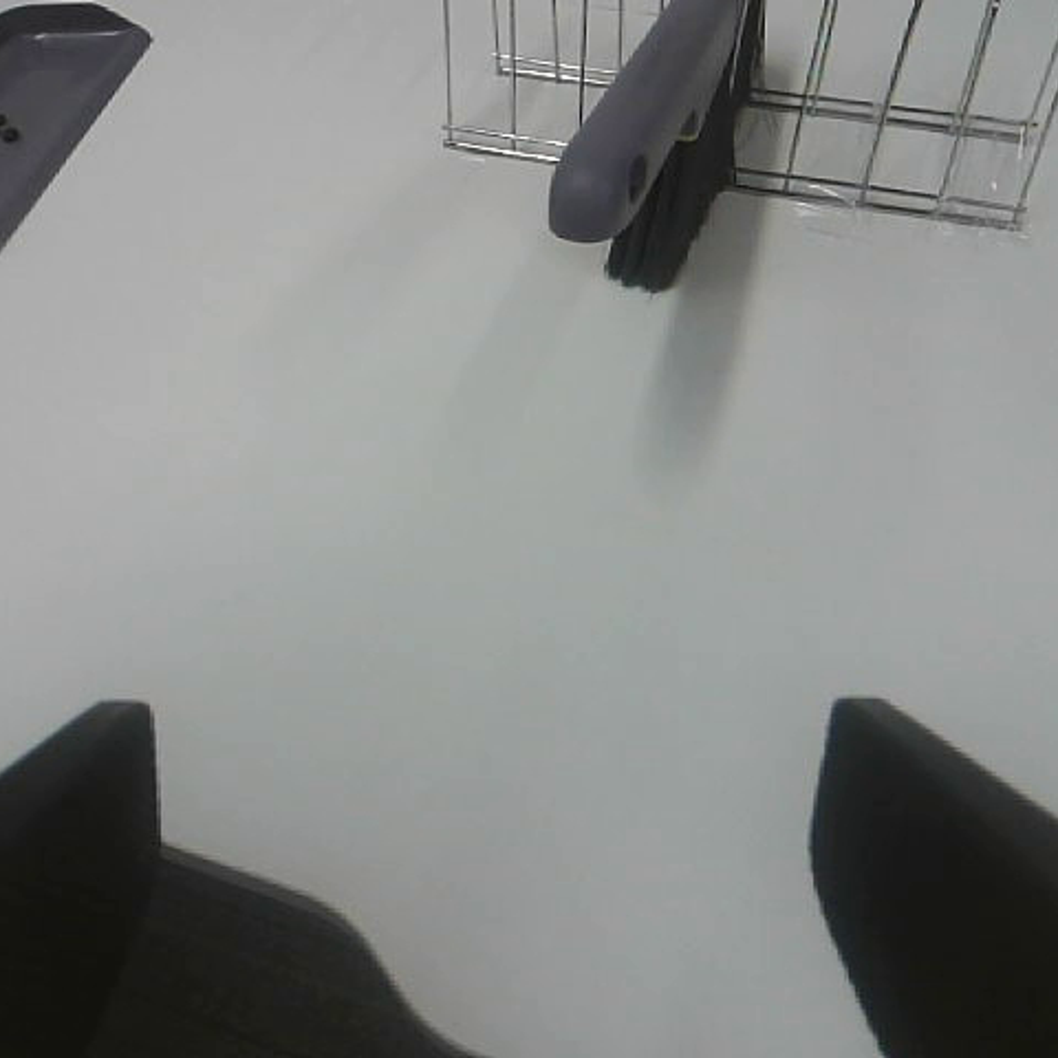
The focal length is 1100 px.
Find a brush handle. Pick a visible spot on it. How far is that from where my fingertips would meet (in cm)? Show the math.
Where the fingertips would meet: pixel (487, 777), depth ≈ 12.0 cm
Brush handle: pixel (657, 98), depth ≈ 37.7 cm
Forward = object depth − fingertip depth = 37.7 − 12.0 = 25.7 cm
Right of the fingertips ≈ 5.8 cm
Down from the fingertips ≈ -16.5 cm
Total distance = √(forward² + right² + down²) = √(25.7² + 5.8² + (-16.5)²) = 31.1 cm
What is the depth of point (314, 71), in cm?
64.5
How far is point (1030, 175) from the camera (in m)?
0.561
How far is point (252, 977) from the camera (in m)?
0.326
